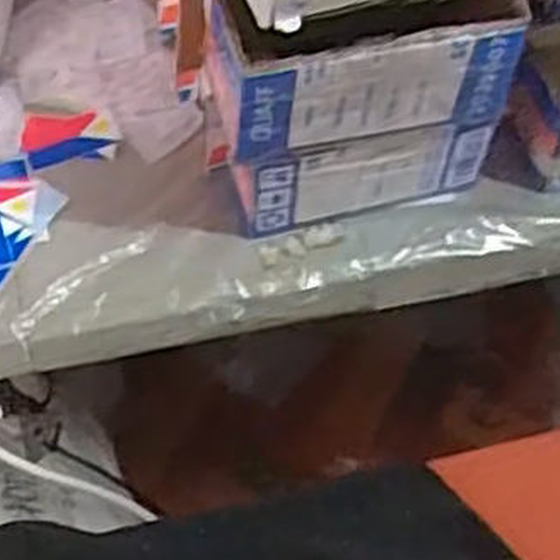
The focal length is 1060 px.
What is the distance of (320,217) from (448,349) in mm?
842

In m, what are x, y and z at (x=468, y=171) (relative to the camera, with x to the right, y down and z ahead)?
(0.117, -0.068, 0.680)

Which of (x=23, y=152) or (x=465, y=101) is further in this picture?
(x=23, y=152)

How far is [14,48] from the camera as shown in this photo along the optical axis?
74.6 centimetres

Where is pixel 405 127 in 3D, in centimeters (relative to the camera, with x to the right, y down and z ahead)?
(6.9, -8.5, 60.5)

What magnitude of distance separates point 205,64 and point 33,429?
0.997ft

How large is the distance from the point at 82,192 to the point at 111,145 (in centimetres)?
4.0

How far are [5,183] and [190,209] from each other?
121 millimetres

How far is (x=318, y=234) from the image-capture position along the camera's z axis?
666 millimetres

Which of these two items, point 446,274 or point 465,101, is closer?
point 465,101

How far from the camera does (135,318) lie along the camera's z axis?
629mm

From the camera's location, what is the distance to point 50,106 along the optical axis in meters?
0.71

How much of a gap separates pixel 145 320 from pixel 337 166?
0.14 meters

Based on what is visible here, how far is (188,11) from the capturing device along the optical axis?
0.60 meters

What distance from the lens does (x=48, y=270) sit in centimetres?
64.0

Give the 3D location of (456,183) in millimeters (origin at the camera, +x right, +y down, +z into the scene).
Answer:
(111, -61, 687)

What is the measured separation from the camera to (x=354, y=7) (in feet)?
1.78

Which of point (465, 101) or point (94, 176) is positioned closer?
point (465, 101)

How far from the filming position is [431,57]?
558 millimetres

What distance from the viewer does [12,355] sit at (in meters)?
0.62

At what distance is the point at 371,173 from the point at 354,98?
0.08m
